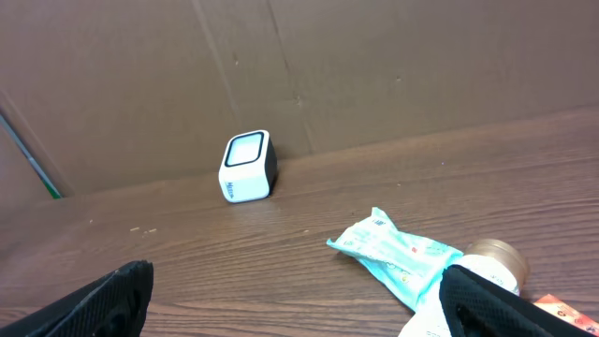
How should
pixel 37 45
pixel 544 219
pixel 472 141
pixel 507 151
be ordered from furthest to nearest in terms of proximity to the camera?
pixel 37 45 → pixel 472 141 → pixel 507 151 → pixel 544 219

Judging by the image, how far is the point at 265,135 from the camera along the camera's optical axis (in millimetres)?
578

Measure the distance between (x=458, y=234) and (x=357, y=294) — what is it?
0.440 feet

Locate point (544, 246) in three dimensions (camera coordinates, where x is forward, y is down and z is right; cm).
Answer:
(29.3, 7.8, 24.2)

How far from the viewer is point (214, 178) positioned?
0.692 metres

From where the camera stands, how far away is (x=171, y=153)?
2.502 feet

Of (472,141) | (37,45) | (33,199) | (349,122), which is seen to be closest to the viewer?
(472,141)

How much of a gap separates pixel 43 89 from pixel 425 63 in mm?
905

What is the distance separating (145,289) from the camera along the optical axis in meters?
0.092

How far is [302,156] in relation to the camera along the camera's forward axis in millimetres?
659

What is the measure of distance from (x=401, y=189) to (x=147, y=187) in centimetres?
62.4

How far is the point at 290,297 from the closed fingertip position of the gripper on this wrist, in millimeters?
255

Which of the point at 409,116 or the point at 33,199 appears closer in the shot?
the point at 409,116

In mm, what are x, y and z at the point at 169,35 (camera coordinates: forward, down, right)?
(611, -268, -257)

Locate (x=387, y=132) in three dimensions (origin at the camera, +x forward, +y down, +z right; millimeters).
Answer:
(603, -69, 182)

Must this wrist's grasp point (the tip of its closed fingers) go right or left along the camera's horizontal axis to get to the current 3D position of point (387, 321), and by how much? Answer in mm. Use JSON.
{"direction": "right", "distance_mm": 81}

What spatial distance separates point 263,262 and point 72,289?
31.2 cm

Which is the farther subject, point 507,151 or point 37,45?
point 37,45

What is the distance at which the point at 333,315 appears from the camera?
0.962ft

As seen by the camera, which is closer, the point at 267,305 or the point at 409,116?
the point at 267,305

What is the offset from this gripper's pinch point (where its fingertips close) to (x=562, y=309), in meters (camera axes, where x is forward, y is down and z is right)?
(0.120, 0.066, 0.189)

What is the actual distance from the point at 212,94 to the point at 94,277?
0.402 m

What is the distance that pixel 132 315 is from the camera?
0.086m

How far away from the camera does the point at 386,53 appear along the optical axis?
0.535m

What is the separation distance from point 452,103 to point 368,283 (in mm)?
394

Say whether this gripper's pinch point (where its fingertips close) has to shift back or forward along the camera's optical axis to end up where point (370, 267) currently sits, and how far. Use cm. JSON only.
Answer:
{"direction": "forward", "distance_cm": 22.5}

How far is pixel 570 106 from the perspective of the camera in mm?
508
